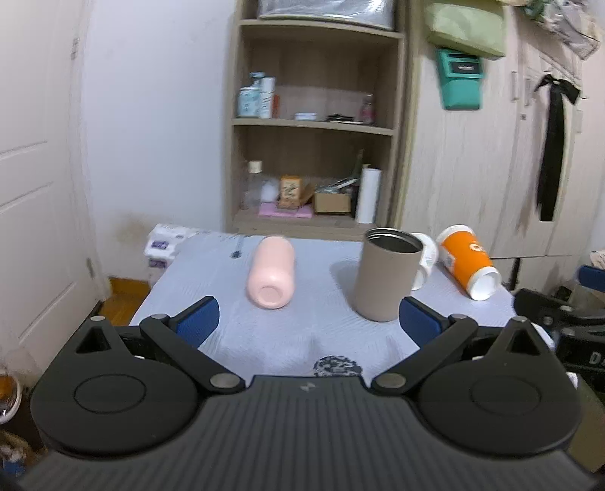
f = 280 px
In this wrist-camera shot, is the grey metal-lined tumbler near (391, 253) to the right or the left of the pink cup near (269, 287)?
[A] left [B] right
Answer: B
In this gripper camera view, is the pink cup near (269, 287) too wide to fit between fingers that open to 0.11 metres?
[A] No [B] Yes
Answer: A
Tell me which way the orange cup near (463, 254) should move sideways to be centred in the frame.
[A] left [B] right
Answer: A
